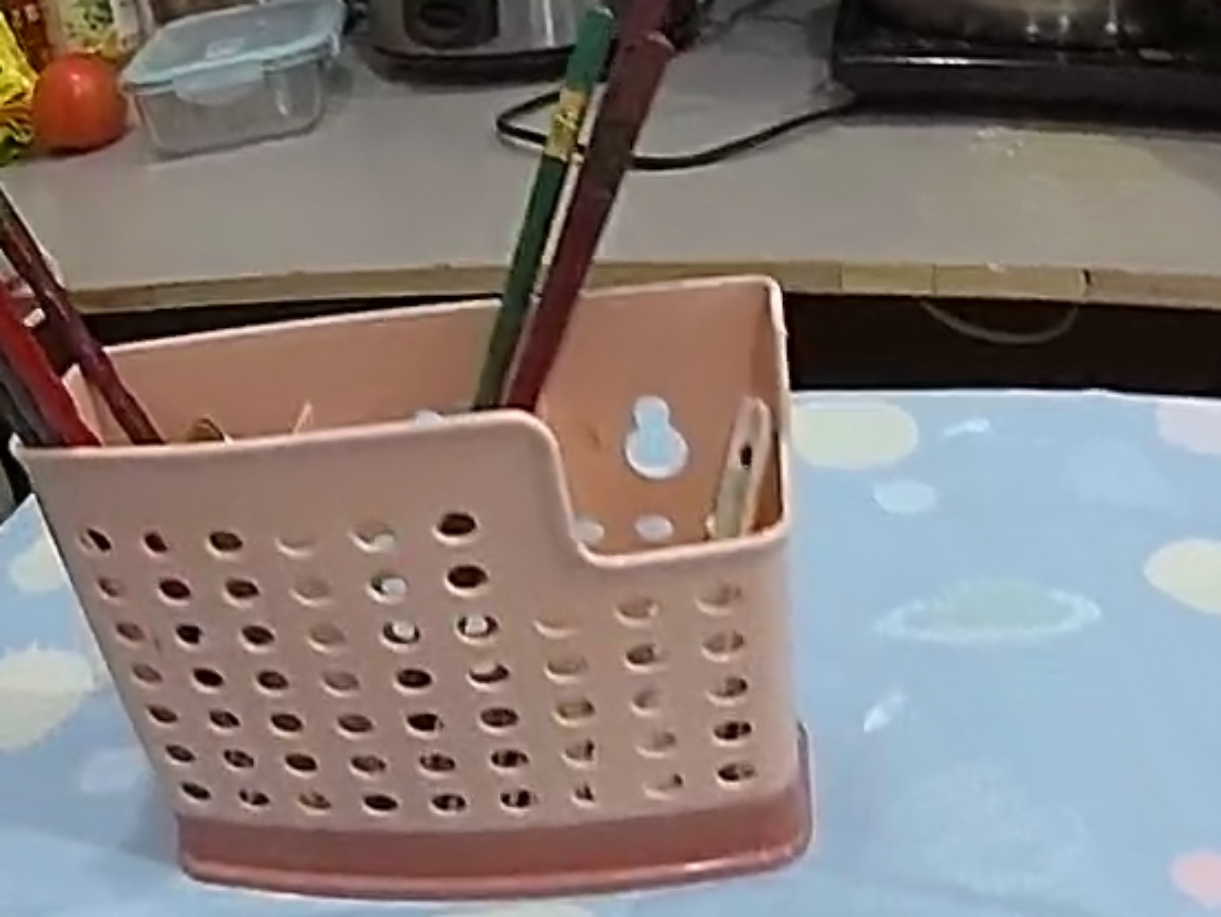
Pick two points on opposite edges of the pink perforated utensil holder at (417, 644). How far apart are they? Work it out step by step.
Real span: about 15.9 cm
Edges: (396, 311), (449, 894)
Span in the image = sqrt((449 - 396)^2 + (894 - 311)^2) = 585 px
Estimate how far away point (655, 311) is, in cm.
33.7
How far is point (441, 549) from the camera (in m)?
0.308
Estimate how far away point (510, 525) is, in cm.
30.3
